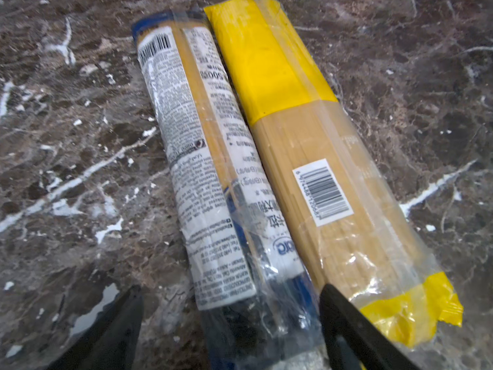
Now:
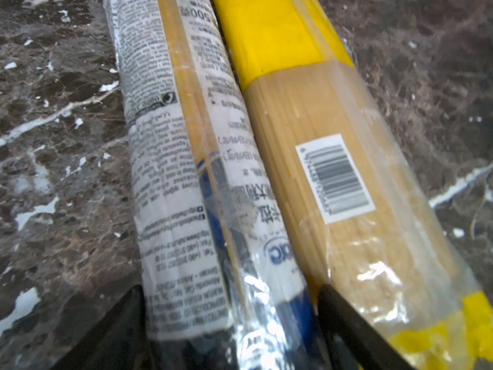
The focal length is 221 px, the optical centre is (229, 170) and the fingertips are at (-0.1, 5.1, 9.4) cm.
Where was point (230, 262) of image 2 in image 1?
[251, 254]
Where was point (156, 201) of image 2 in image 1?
[198, 216]
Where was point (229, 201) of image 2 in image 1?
[247, 213]
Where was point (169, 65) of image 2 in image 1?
[197, 119]
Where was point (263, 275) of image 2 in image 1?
[273, 262]
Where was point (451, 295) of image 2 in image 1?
[414, 274]
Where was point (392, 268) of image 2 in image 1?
[367, 256]
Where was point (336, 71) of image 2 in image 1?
[321, 109]
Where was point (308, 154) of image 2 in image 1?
[302, 176]
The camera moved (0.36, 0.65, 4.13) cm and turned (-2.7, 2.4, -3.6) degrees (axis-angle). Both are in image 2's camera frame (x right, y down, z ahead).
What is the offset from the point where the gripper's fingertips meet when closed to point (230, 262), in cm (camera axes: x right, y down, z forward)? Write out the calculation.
Same point in image 1: (251, 254)
Lens distortion: small, but non-square pixels can throw off triangulation
Estimated depth ≈ 7.6 cm
Right of the camera ≈ 0.0 cm
Down from the camera ≈ 2.9 cm
Offset = (right, down, depth) - fingertips = (0.0, 2.9, 7.6) - (-0.1, 5.1, 9.4) = (0.1, -2.2, -1.8) cm
Would the fingertips close on that exact spot? no
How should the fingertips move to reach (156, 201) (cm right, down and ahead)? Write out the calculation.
Same point in image 1: (198, 216)
Lens distortion: small
With the camera's turn undone = (198, 216) rotated by (2.7, -2.4, 3.6) degrees = (186, 203)
Disparity in x = 186 - 156 = 30 px
Pixels from centre = 186 - 229 = -43 px
Depth = (focal length · move right - pixels from centre · move ahead) / disparity = (221 · 0.36 - (-43) · 4.13) / 30 = (79.56 - (-177.59)) / 30 = 257.15 / 30 = 8.6 cm
Right of the camera = (x - centre x) · depth / focal length = (156 - 229) · 8.6 / 221 = -2.8 cm
Down from the camera = (y - centre y) · depth / focal length = (201 - 170) · 8.6 / 221 = 1.2 cm
Offset = (right, down, depth) - fingertips = (-2.8, 1.2, 8.6) - (-0.1, 5.1, 9.4) = (-2.7, -3.9, -0.8) cm
Would the fingertips close on that exact spot? no
